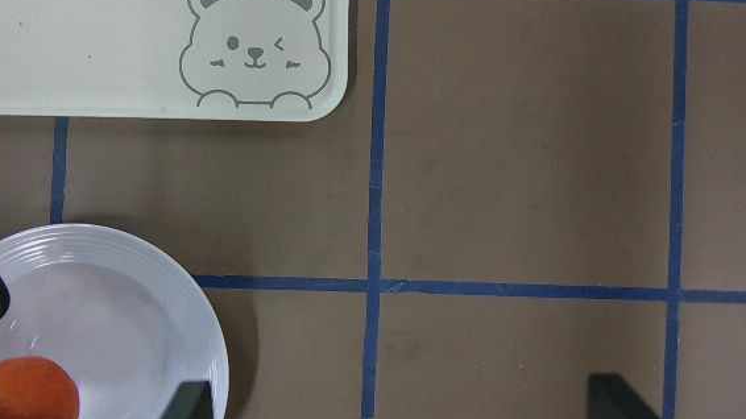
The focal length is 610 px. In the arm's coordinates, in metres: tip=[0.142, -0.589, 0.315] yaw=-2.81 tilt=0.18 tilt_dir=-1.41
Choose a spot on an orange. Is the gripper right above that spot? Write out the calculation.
Orange: pixel (24, 397)
Spot straight below the gripper: (355, 272)
Offset right in the image ≈ -0.202 m
Offset up in the image ≈ -0.057 m
Image right, in the arm's axes = (cos(yaw), sin(yaw)) = (cos(-2.81), sin(-2.81)) = (-0.946, -0.326)
Image up, in the arm's axes = (-sin(yaw), cos(yaw)) = (0.326, -0.946)
Move = offset right × image right + offset up × image up = -0.202 × (-0.946, -0.326) + (-0.057) × (0.326, -0.946) = (0.173, 0.120) m
Target = tip + move = (0.142, -0.589) + (0.173, 0.120) = (0.315, -0.469) m
Length of the move = √(0.173² + 0.120²) = 0.211 m
Lined up (within 0.02 m)? 0.211 ≥ 0.02, so no
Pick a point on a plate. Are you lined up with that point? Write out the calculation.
Plate: pixel (106, 307)
Spot straight below the gripper: (355, 272)
Offset right in the image ≈ -0.191 m
Offset up in the image ≈ -0.021 m
Image right, in the arm's axes = (cos(yaw), sin(yaw)) = (cos(-2.81), sin(-2.81)) = (-0.946, -0.326)
Image up, in the arm's axes = (-sin(yaw), cos(yaw)) = (0.326, -0.946)
Move = offset right × image right + offset up × image up = -0.191 × (-0.946, -0.326) + (-0.021) × (0.326, -0.946) = (0.174, 0.082) m
Target = tip + move = (0.142, -0.589) + (0.174, 0.082) = (0.316, -0.507) m
Length of the move = √(0.174² + 0.082²) = 0.192 m
Lined up (within 0.02 m)? 0.192 ≥ 0.02, so no
